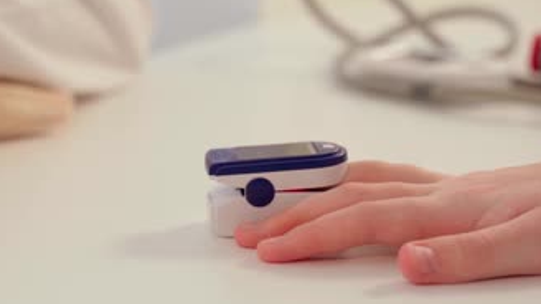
Report the depth value at the white oximeter clip at (x=269, y=180). Give it in centimeters.
about 76.0 centimeters
How broad is the white oximeter clip at (x=269, y=180)? Give it in centimeters.
about 2.8 centimeters
Please determine how far apart the oximeter display screen at (x=276, y=151) and the white oximeter clip at (x=269, y=180) are. Give it in centimeters.
about 1.4 centimeters
Longest visible extent of the white oximeter clip at (x=269, y=180)? Give it in centimeters.
about 5.9 centimeters
Length of the oximeter display screen at (x=276, y=151)? Give it in centimeters.
about 3.3 centimeters
